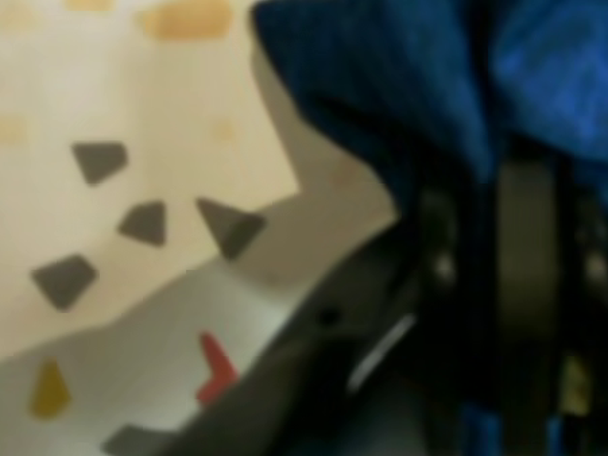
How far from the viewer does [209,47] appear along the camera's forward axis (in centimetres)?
12.2

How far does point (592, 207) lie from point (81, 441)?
3.38 inches

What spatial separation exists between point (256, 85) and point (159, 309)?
0.126 feet

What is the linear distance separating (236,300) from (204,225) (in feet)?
0.04

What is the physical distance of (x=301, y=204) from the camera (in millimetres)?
125

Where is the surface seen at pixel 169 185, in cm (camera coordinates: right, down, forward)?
(-1.9, -0.6, 12.3)

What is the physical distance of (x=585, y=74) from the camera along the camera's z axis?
11.2 cm

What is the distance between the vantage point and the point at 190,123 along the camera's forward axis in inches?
4.82

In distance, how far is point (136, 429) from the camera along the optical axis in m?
0.12

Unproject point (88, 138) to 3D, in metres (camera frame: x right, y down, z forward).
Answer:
(-0.030, -0.013, 0.121)

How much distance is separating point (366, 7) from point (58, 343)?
6.8cm

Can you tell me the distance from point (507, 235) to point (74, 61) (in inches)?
2.70

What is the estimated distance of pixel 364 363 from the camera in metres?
0.08

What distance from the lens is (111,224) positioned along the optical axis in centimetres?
12.2

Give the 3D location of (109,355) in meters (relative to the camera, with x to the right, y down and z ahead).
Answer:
(-0.028, 0.020, 0.124)

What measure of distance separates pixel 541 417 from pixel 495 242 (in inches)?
0.98

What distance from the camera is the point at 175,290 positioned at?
0.407 ft

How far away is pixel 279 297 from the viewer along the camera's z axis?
12.6cm
